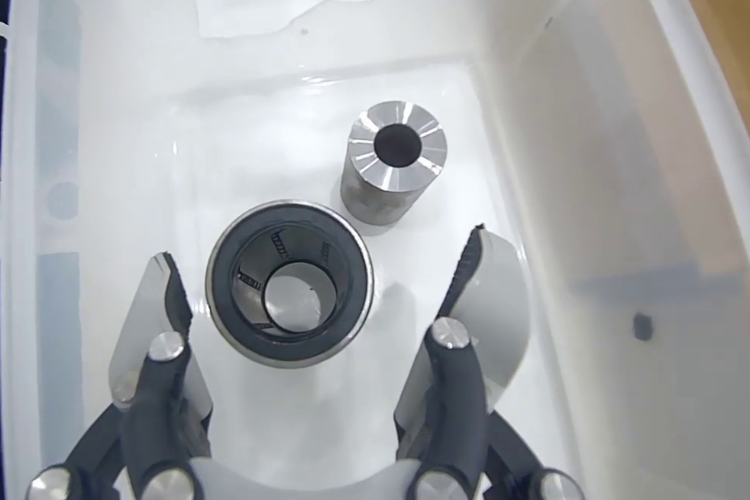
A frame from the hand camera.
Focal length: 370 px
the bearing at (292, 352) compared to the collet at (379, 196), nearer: The bearing
